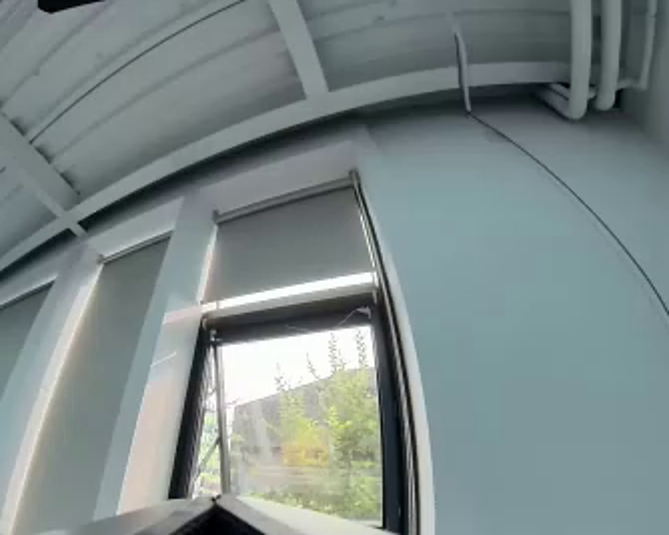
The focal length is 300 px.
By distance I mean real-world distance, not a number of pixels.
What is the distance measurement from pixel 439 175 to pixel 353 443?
1006mm

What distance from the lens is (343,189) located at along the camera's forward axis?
1566 millimetres

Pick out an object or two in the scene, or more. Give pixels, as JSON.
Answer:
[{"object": "window", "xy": [307, 419]}]

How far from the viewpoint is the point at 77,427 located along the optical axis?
2.800ft

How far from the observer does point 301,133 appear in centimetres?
163.3

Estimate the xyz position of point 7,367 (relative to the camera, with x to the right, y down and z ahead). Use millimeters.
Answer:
(-2207, 576, 1215)

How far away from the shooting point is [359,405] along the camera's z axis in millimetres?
1110

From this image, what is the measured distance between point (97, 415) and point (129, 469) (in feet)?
1.819

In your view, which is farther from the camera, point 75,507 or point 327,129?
point 327,129

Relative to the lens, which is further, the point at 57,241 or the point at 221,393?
the point at 57,241

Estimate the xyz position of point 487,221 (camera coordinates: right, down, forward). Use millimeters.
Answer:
(456, -146, 966)

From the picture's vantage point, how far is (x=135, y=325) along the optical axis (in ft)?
3.953

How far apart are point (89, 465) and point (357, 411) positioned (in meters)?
1.094

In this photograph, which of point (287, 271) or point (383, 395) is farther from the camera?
point (287, 271)

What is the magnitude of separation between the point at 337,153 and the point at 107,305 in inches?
56.21

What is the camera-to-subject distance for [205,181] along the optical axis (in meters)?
1.538

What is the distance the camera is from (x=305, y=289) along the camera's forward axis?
1.195 meters

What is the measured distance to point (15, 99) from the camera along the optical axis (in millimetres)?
1116
